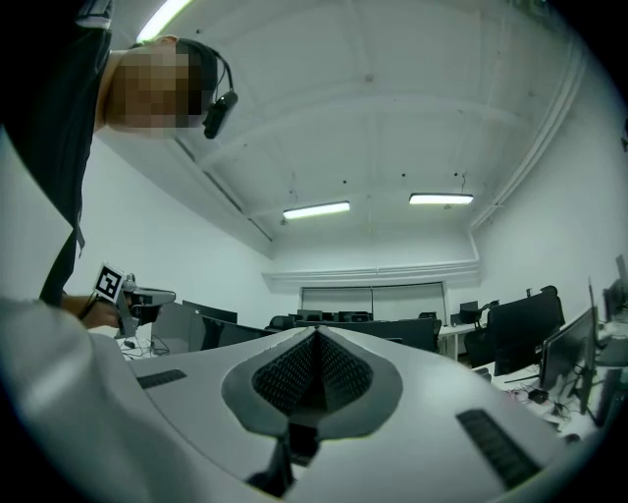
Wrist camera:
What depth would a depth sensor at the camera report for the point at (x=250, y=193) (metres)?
About 2.86 m
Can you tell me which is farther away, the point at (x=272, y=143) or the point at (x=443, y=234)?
The point at (x=443, y=234)
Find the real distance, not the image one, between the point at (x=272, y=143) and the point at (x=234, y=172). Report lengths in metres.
About 0.98 m
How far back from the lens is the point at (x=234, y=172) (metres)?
About 2.36 m
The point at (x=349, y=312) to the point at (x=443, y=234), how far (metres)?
About 2.93 m
